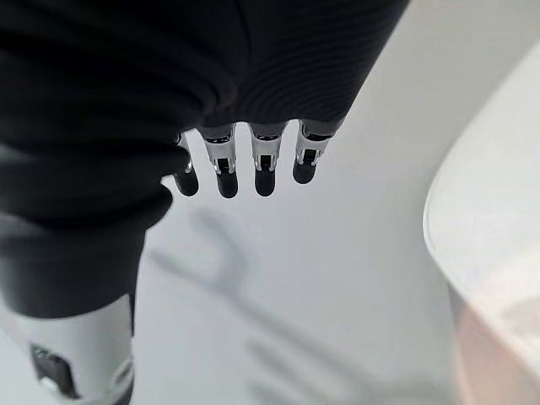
Question: The spot at (231, 116) is less than 38 millimetres from camera, true?
Answer: no

Question: Estimate how far from the lens the spot at (226, 302) is. Reply in plain English.
Answer: 541 millimetres or so.

Question: depth from camera for the spot at (236, 318)
Reply in plain English.
Answer: 539 millimetres or so.

